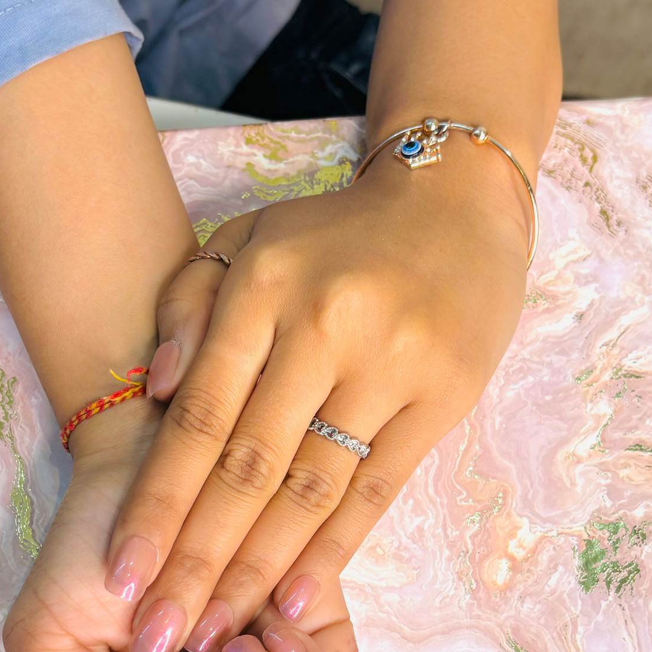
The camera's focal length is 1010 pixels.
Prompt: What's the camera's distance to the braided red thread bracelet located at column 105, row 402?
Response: As far as I can tell, the braided red thread bracelet located at column 105, row 402 is 0.308m from the camera.

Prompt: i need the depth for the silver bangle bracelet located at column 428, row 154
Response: In this image, the depth of the silver bangle bracelet located at column 428, row 154 is roughly 0.322m.

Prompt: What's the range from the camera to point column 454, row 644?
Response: As far as I can tell, point column 454, row 644 is 0.325m from the camera.

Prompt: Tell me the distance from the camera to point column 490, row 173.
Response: From where the picture was taken, point column 490, row 173 is about 0.327m away.

